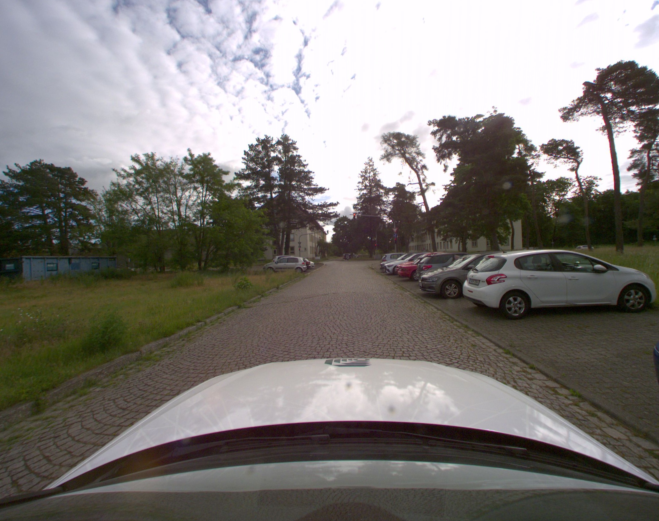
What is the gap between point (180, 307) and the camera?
8.10 meters

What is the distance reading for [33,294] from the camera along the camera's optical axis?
44.3 feet

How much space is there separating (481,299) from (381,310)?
2.41 m

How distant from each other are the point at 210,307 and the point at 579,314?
30.5 ft

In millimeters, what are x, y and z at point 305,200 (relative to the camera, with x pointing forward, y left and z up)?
(47817, 3867, 10344)

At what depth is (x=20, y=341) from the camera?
4911mm

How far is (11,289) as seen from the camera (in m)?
14.4

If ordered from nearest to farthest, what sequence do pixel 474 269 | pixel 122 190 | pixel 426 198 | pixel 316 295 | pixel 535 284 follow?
pixel 535 284, pixel 474 269, pixel 316 295, pixel 122 190, pixel 426 198

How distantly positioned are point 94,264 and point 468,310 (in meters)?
25.0

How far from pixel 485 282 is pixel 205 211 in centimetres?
2040

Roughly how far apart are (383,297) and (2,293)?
57.1 ft

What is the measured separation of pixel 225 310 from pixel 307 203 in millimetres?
35291

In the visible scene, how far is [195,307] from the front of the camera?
789cm

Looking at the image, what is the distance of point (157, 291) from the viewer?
46.6 ft

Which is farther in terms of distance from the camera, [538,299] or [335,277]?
[335,277]

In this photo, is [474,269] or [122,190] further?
[122,190]

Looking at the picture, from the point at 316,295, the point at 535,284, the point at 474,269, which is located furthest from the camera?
the point at 316,295

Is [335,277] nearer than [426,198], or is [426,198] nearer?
[335,277]

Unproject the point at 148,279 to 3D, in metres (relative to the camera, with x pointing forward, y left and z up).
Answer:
(18.71, 11.79, -1.19)

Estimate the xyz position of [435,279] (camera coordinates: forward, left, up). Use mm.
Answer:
(9048, -3600, -634)

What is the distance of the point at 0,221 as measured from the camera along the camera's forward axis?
137ft

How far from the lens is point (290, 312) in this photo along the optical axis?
7.48 meters

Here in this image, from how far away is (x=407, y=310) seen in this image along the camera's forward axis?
7.15 metres
